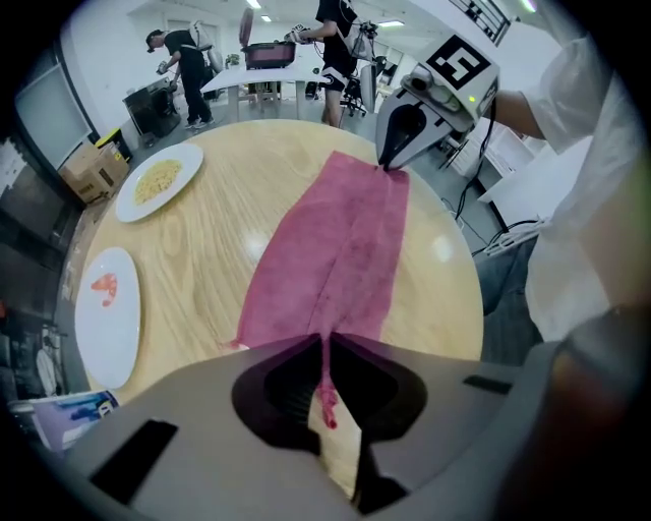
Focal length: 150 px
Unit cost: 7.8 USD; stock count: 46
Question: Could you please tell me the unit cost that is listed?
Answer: The listed unit cost is 7.8 USD.

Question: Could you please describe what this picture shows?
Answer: A gripper holds one end of a pink cloth over a round wooden table while a second hand-held gripper holds the other end, with people working in the room behind.

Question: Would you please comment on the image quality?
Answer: The image is brightly lit but a little soft, with wide-angle distortion and dark corners.

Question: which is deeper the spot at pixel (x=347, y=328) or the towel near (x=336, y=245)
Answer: the towel near (x=336, y=245)

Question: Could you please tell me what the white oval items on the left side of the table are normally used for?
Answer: Serving food

